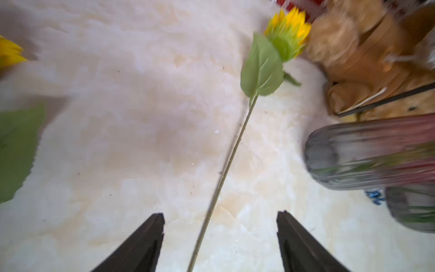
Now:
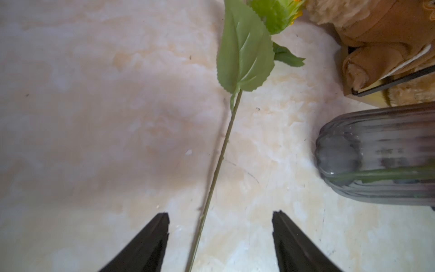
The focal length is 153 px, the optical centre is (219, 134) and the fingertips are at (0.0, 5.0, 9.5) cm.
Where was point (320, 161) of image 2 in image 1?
[308, 157]
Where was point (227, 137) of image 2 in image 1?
[244, 126]
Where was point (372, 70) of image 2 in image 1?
[347, 99]
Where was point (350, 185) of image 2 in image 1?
[329, 177]
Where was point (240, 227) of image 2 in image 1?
[247, 193]
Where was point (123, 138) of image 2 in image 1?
[174, 112]
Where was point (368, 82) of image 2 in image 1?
[344, 106]
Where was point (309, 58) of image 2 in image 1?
[305, 84]
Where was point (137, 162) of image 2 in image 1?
[182, 131]
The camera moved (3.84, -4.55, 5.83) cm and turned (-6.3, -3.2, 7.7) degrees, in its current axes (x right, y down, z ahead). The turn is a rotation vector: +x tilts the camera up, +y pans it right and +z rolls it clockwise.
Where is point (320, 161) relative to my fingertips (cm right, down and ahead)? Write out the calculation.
In image 1: (308, 157)
Lens distortion: small
With the camera's turn undone = (308, 157) rotated by (6.3, 3.2, -7.7) degrees = (320, 128)
Disparity in y = 128 - 161 = -33 px
Pixels from centre = 128 - 134 = -6 px
Depth = (focal length · move down - pixels from centre · move ahead) / disparity = (153 · (-4.55) - (-6) · 5.83) / (-33) = (-696.15 - (-34.98)) / (-33) = -661.17 / (-33) = 20.0 cm
Right of the camera ≈ 13.2 cm
Down from the camera ≈ 3.3 cm
Offset = (right, down, depth) - fingertips = (13.2, 3.3, 20.0) - (0.0, 5.0, 9.5) = (13.2, -1.7, 10.5) cm
If I closed now, would that point be between the fingertips? no
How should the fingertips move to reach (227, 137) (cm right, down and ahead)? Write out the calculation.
In image 1: (244, 126)
Lens distortion: small
With the camera's turn undone = (244, 126) rotated by (6.3, 3.2, -7.7) degrees = (251, 105)
Disparity in y = 105 - 137 = -32 px
Pixels from centre = 105 - 134 = -29 px
Depth = (focal length · move down - pixels from centre · move ahead) / disparity = (153 · (-4.55) - (-29) · 5.83) / (-32) = (-696.15 - (-169.07)) / (-32) = -527.08 / (-32) = 16.5 cm
Right of the camera = (x - centre x) · depth / focal length = (227 - 219) · 16.5 / 153 = 0.9 cm
Down from the camera = (y - centre y) · depth / focal length = (137 - 134) · 16.5 / 153 = 0.3 cm
Offset = (right, down, depth) - fingertips = (0.9, 0.3, 16.5) - (0.0, 5.0, 9.5) = (0.9, -4.7, 7.0) cm
If I closed now, would that point be between the fingertips? no
